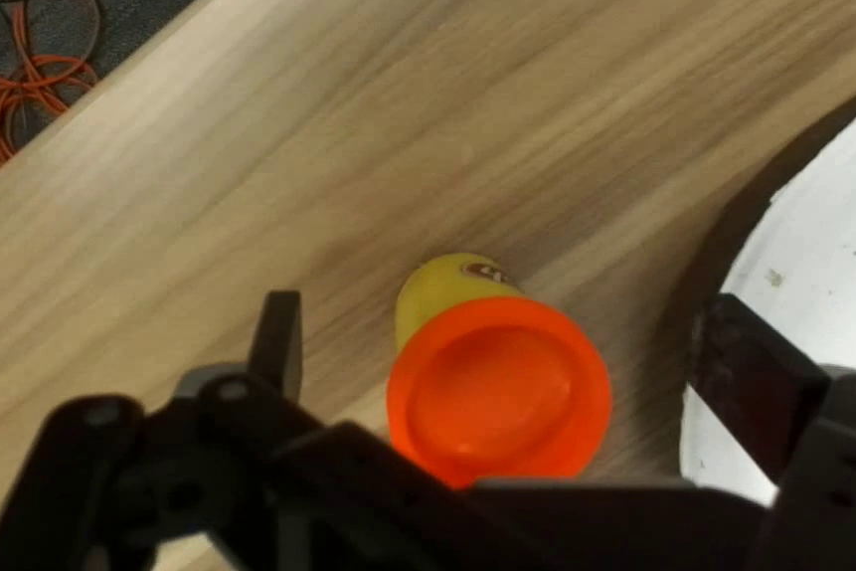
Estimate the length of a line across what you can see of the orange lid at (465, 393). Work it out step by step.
Physical size ≈ 5.0 cm
Edges: (387, 401), (607, 379)
Size in the image = √((607 − 387)² + (401 − 379)²) = 221 px
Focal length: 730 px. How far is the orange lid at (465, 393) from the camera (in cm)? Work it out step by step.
Depth = focal length × physical size ÷ size in the image = 730 × 5.0 ÷ 221 = 16.5 cm
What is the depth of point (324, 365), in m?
0.219
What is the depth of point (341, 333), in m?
0.217
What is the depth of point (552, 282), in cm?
21.5
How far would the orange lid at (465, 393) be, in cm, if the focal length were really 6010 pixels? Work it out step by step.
Depth = focal length × physical size ÷ size in the image = 6010 × 5.0 ÷ 221 = 136.0 cm
